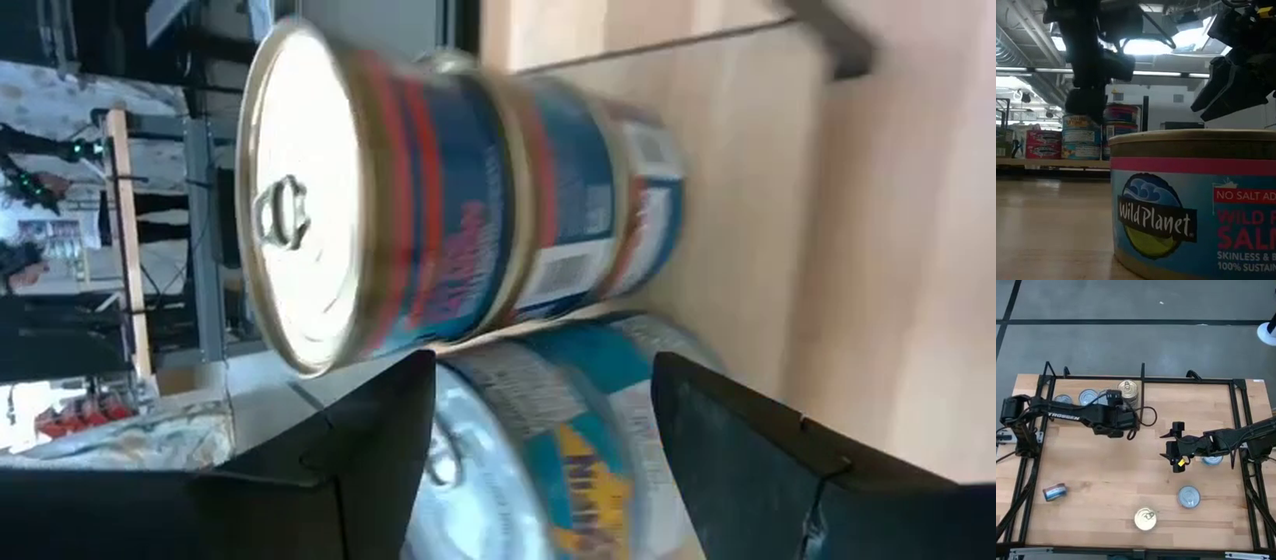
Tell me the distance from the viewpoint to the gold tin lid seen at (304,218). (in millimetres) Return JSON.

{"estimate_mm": 122}

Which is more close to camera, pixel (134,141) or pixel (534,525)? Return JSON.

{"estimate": "pixel (534,525)"}

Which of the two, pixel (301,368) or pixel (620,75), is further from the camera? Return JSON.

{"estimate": "pixel (620,75)"}

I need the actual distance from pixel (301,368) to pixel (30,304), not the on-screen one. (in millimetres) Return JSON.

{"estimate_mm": 3372}

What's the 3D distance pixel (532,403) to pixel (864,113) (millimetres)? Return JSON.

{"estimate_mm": 153}

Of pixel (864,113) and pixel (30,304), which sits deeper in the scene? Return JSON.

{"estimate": "pixel (30,304)"}

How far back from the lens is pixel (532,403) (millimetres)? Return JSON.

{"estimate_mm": 126}

